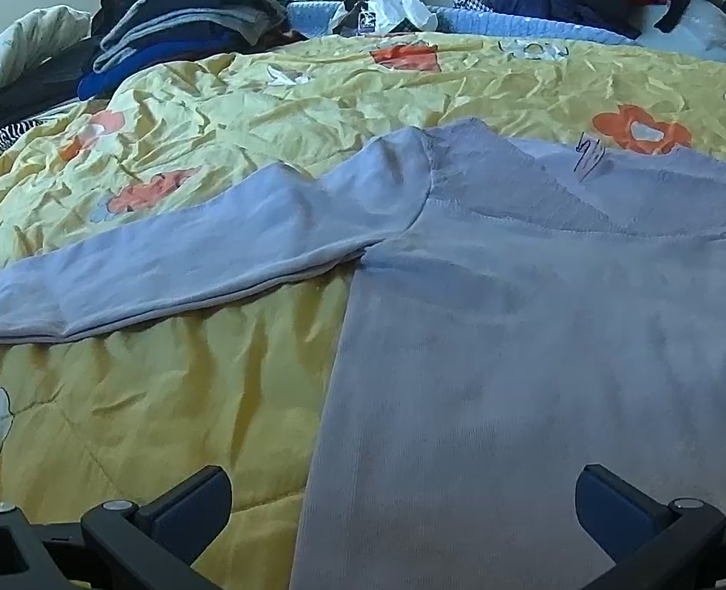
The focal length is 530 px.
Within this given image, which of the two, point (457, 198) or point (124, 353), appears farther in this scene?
point (457, 198)

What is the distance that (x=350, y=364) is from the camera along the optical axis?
9.00 inches

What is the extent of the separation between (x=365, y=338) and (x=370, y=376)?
2.3 centimetres

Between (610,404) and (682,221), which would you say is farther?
(682,221)

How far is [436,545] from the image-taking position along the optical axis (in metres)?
0.163

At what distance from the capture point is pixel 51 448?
0.208 m

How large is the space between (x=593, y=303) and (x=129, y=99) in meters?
0.527

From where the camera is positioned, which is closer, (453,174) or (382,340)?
(382,340)

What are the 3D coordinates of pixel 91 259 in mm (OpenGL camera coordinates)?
(-180, 26, -322)

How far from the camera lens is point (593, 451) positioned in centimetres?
18.2

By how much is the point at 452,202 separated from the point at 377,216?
4.9 centimetres

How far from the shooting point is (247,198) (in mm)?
345

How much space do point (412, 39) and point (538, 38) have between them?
0.187 meters

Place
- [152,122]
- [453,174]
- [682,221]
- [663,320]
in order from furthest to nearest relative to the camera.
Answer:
1. [152,122]
2. [453,174]
3. [682,221]
4. [663,320]

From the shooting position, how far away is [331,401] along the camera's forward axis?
214 millimetres

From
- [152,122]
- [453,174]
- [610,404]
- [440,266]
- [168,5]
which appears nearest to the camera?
[610,404]

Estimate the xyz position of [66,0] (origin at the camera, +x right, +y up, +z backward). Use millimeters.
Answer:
(-1131, 1130, -1567)

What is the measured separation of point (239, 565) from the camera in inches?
6.53

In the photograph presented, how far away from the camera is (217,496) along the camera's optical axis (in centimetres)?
13.2

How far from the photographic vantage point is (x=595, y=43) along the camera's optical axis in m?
0.684

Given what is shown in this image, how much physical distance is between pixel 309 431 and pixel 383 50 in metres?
0.575

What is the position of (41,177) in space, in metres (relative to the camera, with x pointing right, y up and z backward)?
(-0.329, 0.125, -0.466)

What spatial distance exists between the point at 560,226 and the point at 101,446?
10.71 inches
